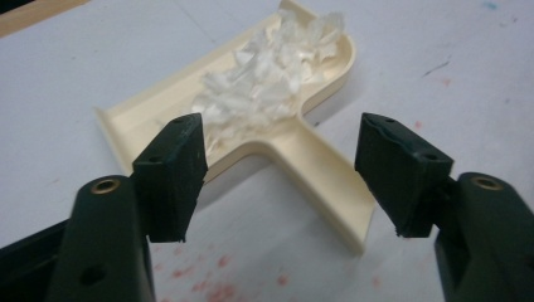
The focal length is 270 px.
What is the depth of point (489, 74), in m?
0.18
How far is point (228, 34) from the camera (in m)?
0.24
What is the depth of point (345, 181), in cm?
15.9
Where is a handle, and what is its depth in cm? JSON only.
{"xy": [325, 176], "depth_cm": 16.1}
